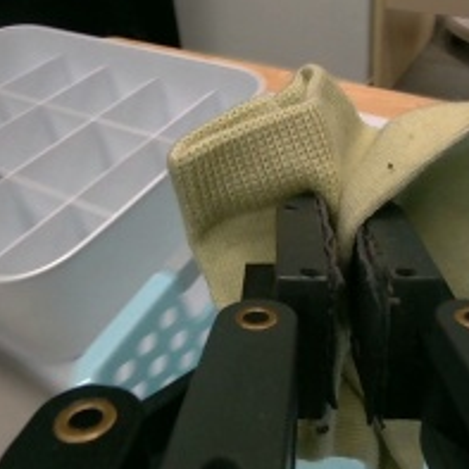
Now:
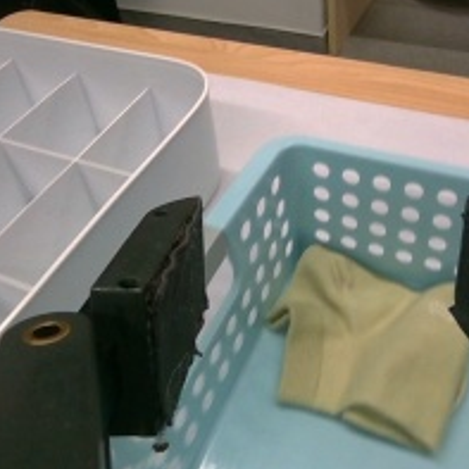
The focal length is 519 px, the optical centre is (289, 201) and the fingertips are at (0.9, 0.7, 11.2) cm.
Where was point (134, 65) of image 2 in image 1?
[206, 72]
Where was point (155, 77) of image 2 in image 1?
[222, 82]
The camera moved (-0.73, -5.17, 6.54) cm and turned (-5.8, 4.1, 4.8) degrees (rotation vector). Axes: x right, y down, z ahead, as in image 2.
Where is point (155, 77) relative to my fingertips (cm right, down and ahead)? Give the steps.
In image 1: (222, 82)
Lens distortion: small
Corrected for the turn = (222, 82) rotated by (5.8, -4.1, -4.8) degrees = (169, 31)
Shift in y = 31 - 77 = -46 px
Pixels from centre = 31 - 201 = -170 px
Depth = (focal length * move down - pixels from centre * move ahead) / shift = (519 * (-5.17) - (-170) * 6.54) / (-46) = (-2683.23 - (-1111.8)) / (-46) = -1571.43 / (-46) = 34.2 cm
Right of the camera = (x - centre x) * depth / focal length = (155 - 289) * 34.2 / 519 = -8.8 cm
Down from the camera = (y - centre y) * depth / focal length = (77 - 201) * 34.2 / 519 = -8.2 cm
From the fingertips = (right, down, depth) - fingertips = (-8.8, -8.2, 34.2) - (0.9, 0.7, 11.2) = (-9.7, -8.9, 23.0) cm
Is that point where the fingertips would close? no
